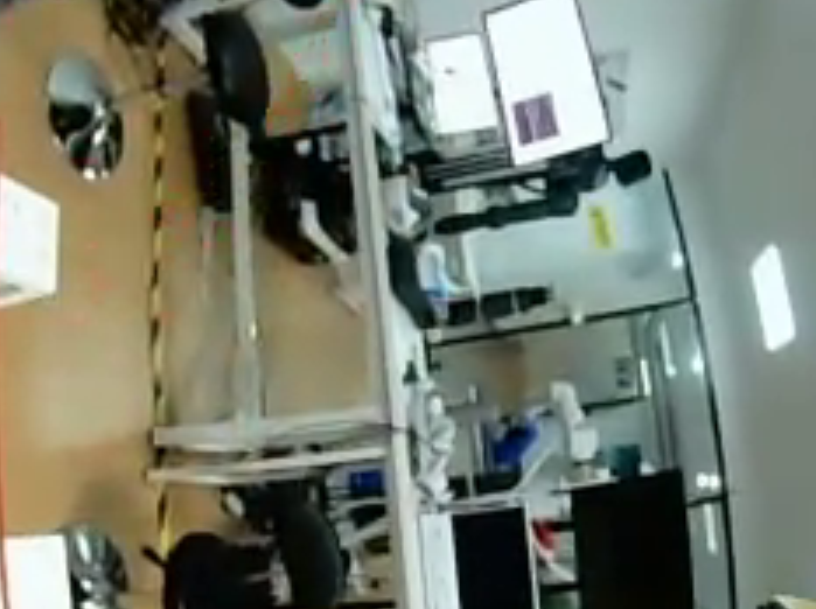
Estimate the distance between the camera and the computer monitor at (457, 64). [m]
Around 2.494 m
